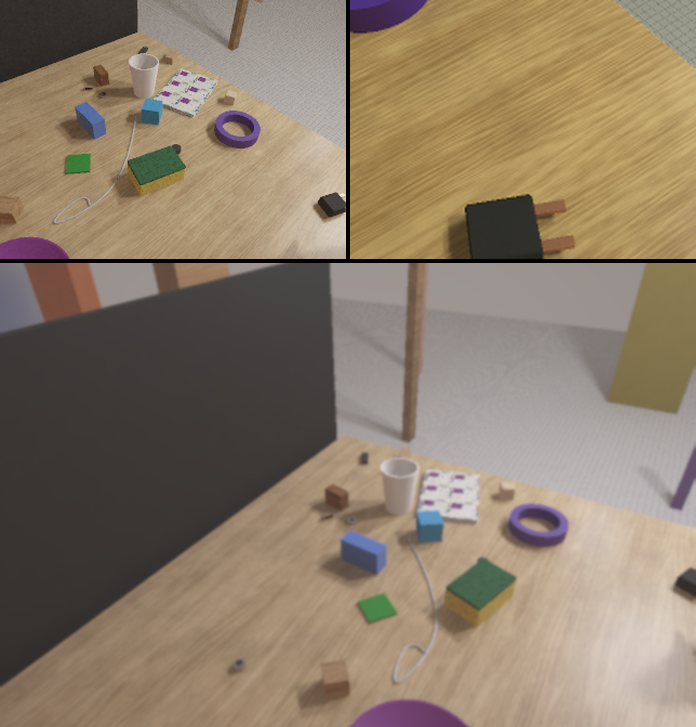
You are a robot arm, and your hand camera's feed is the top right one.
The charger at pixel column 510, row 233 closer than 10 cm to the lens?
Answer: Nope.
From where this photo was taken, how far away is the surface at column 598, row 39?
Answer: 33.8 cm.
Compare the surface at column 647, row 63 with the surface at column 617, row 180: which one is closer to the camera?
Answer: The surface at column 617, row 180.
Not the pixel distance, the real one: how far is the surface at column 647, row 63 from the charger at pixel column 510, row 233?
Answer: 16.7 cm.
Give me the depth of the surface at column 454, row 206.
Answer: 26.6 cm.
